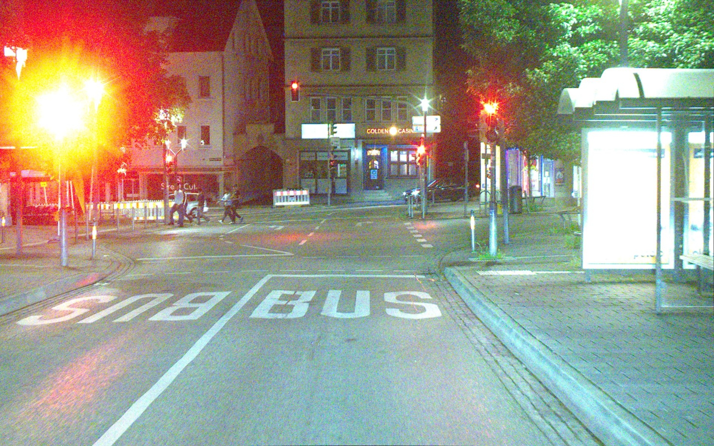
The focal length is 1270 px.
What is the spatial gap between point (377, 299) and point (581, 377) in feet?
26.7

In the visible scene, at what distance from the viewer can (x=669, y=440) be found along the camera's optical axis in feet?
22.7

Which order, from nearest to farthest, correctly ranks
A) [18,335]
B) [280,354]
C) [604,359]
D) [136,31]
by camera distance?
[604,359]
[280,354]
[18,335]
[136,31]

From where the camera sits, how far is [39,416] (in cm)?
869

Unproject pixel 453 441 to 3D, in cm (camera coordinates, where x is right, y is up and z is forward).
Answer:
(60, -135, 780)

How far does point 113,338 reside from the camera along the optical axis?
1320cm

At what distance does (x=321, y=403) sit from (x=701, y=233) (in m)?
10.6

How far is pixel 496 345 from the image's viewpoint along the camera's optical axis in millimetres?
12608

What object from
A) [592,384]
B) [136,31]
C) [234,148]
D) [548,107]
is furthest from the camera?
[234,148]

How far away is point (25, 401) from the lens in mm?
9218

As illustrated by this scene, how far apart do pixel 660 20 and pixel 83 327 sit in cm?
1154

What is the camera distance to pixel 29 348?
41.6ft

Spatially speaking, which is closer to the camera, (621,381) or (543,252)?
(621,381)

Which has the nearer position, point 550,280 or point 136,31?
point 550,280

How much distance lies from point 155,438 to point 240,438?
0.52 meters

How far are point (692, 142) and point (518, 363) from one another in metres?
7.97

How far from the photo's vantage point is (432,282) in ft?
67.9

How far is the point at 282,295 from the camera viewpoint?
58.7 ft

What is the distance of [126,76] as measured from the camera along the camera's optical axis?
51125 millimetres

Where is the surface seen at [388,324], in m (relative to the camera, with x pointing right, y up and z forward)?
(0.38, -1.18, 14.35)

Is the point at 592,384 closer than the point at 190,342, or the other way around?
the point at 592,384

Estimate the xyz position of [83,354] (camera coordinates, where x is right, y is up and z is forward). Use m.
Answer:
(-2.54, -1.27, 11.96)

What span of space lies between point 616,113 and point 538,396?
6445 mm
